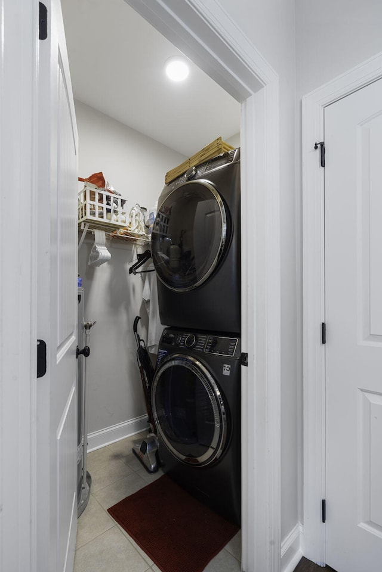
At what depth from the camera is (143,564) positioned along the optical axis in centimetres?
123

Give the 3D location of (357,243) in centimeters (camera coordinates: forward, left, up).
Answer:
(114, -69, 18)

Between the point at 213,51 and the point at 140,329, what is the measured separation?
2030 millimetres

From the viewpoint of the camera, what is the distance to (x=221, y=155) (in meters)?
1.55

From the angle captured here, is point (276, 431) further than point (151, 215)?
No

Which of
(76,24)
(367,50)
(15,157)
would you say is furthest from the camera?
(76,24)

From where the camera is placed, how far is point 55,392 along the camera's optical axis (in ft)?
2.35

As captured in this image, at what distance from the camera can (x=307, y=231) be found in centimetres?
128

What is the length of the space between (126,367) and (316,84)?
89.4 inches

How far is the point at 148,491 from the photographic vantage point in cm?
167

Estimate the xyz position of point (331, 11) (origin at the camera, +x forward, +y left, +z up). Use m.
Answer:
(1.23, -0.63, 1.23)

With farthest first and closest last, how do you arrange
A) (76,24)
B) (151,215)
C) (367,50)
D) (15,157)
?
(151,215) > (76,24) > (367,50) > (15,157)

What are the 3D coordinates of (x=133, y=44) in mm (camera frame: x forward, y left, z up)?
(1676, 350, 1471)

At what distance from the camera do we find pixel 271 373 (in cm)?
112

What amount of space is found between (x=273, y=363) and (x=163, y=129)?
7.58 ft

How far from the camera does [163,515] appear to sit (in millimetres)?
1493

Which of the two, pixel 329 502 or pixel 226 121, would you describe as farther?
pixel 226 121

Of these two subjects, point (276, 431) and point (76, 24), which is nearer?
point (276, 431)

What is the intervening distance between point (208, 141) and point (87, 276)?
1.77 metres

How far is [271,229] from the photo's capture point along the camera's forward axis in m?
1.15

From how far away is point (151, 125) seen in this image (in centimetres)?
246

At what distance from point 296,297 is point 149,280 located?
1415mm

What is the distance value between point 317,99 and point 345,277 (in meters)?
0.82
